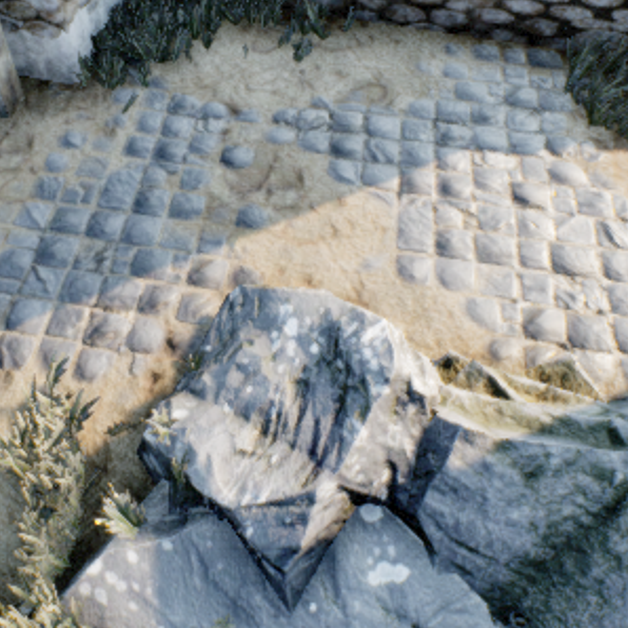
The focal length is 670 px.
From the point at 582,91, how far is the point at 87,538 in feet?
15.2

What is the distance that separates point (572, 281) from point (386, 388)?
1830 mm

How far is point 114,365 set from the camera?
150 inches

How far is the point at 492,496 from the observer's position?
3.13 meters

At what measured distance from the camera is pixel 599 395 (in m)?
3.68

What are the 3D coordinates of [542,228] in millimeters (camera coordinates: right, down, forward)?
(1442, -586, 4567)

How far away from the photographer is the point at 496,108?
513cm

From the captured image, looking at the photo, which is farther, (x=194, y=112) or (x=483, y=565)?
(x=194, y=112)

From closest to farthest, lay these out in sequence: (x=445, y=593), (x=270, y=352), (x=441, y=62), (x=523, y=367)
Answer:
(x=445, y=593)
(x=270, y=352)
(x=523, y=367)
(x=441, y=62)

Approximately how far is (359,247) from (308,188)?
0.58 meters

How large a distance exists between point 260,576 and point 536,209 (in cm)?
297

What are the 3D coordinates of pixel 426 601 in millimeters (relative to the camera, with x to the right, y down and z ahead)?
(434, 1158, 3065)

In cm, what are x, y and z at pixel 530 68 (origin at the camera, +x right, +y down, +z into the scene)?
(168, -197, 540)

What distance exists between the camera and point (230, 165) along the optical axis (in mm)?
4646

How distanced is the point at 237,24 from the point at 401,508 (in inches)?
165

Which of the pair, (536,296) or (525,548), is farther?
(536,296)

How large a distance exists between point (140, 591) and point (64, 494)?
634 mm

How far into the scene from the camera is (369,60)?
5.34 m

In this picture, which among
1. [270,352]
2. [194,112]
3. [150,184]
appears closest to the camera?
[270,352]

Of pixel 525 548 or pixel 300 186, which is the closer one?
pixel 525 548

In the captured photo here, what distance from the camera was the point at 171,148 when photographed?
4686 mm

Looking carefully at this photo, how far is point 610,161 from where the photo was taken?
4.93m

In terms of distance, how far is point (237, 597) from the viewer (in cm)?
296
